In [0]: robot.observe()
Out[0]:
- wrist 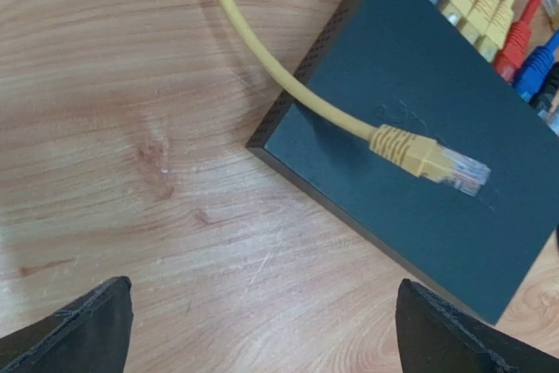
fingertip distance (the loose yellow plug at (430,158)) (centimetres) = 9
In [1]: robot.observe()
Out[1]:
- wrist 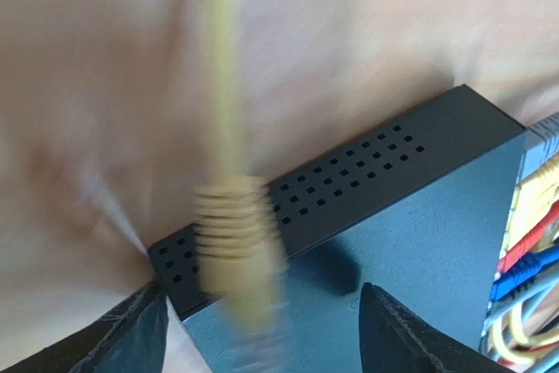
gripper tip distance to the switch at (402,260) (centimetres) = 4
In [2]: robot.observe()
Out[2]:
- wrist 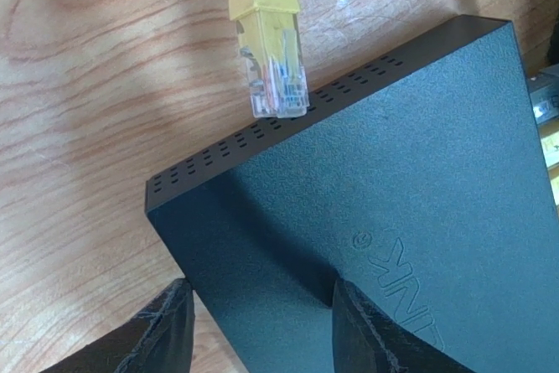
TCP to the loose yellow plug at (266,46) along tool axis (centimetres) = 2
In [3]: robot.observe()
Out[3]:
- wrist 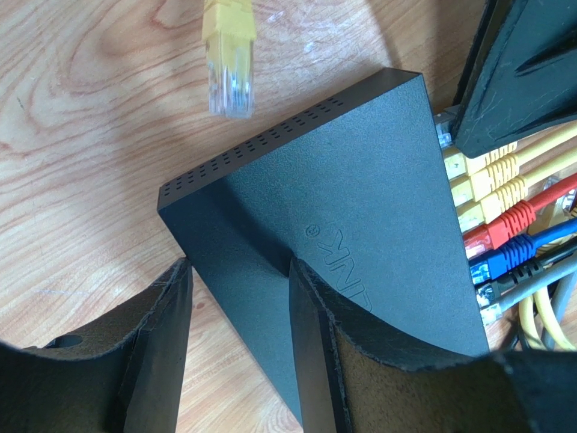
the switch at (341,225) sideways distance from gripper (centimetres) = right by 4
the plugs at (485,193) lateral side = right
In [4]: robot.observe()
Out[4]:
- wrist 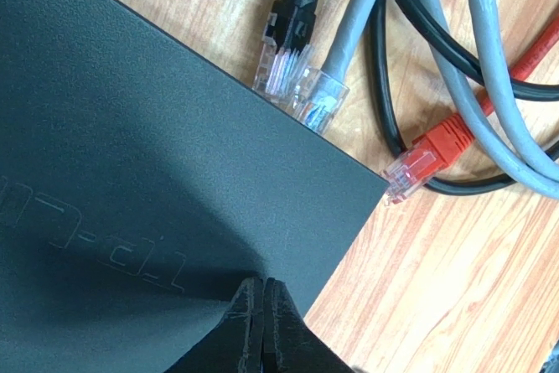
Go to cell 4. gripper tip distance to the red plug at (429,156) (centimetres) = 7
